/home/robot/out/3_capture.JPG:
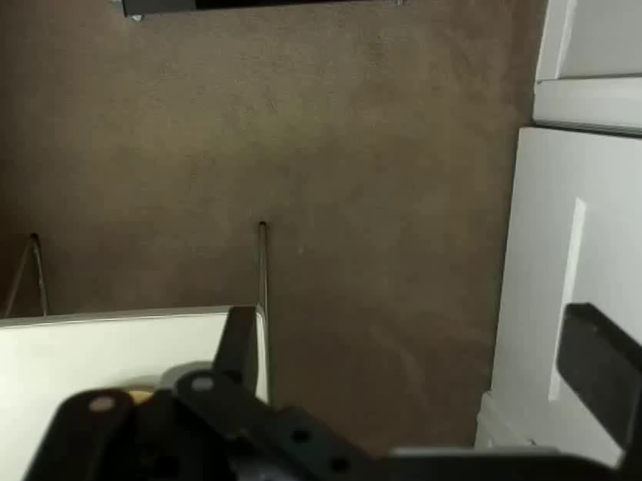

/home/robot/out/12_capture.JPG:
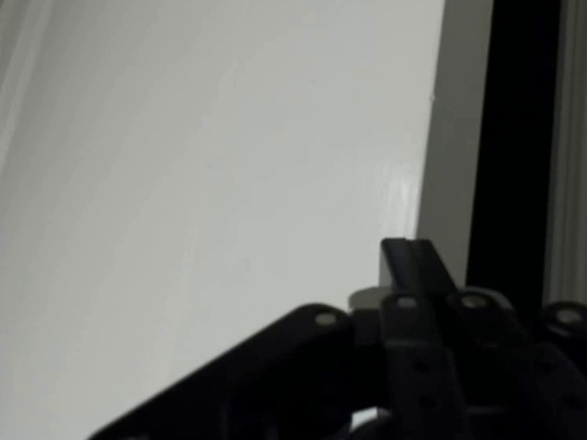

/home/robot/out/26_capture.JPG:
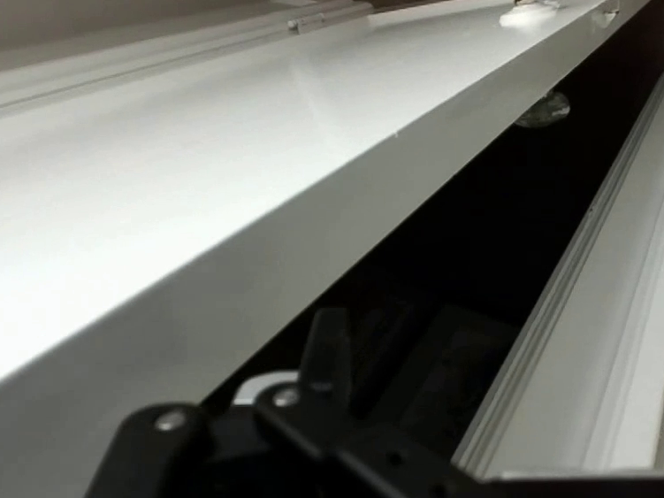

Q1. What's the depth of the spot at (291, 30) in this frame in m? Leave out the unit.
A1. 1.34

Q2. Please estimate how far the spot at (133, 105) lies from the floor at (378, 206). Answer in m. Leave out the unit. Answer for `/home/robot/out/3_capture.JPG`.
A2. 0.63

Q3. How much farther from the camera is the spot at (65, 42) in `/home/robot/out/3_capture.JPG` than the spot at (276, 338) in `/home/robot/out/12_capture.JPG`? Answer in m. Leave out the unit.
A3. 1.14

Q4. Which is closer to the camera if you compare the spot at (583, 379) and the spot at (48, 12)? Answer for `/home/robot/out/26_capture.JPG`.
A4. spot at (583, 379)

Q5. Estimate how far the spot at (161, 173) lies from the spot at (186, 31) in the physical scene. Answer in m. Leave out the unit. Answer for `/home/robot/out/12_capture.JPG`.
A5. 0.12

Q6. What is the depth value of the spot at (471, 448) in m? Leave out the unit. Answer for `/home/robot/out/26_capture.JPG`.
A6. 0.36

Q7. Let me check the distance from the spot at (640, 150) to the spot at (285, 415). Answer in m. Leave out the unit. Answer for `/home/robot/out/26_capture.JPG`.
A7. 0.79

